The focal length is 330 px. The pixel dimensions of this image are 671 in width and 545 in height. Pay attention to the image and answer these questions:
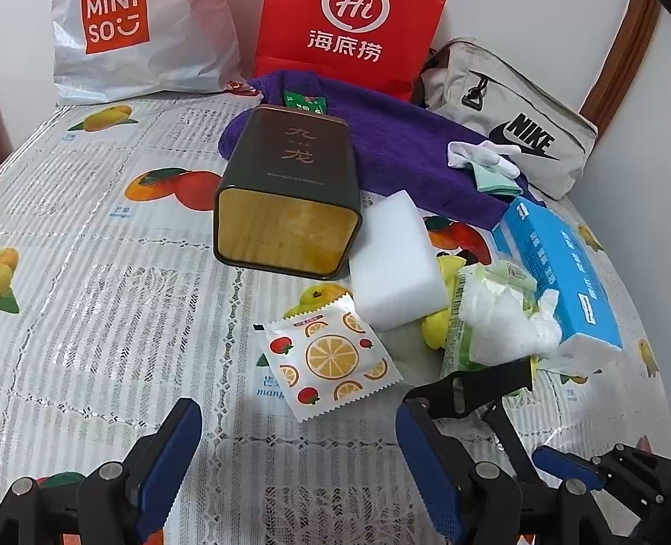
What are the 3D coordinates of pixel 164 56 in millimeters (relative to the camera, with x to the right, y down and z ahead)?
(-181, -257, 286)

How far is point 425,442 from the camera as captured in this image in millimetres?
86

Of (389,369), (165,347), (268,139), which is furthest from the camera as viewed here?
(268,139)

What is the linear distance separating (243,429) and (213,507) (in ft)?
0.136

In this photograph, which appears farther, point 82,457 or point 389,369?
point 389,369

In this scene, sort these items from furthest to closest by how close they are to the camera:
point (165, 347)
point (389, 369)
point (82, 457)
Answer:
point (389, 369) → point (165, 347) → point (82, 457)

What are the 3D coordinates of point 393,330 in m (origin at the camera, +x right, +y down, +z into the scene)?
(0.037, 0.036, 0.206)

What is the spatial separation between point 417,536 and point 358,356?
105 mm

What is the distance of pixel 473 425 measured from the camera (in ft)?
0.582

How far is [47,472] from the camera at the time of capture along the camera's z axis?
0.300 feet

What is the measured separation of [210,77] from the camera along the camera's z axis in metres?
0.345

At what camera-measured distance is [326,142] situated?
214 millimetres

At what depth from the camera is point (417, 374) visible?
0.190 meters

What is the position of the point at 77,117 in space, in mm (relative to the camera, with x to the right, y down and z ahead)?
(-302, -207, 284)

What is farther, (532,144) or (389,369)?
(532,144)

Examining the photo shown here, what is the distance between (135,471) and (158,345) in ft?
0.342

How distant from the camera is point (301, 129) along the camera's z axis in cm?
21.6

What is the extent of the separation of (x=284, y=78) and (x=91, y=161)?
263 millimetres

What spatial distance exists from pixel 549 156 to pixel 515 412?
1.515 feet

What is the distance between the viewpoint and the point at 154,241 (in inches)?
7.83

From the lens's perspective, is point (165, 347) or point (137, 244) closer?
point (165, 347)

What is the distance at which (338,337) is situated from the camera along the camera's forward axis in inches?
7.25

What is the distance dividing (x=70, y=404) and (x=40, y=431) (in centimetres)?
2.4
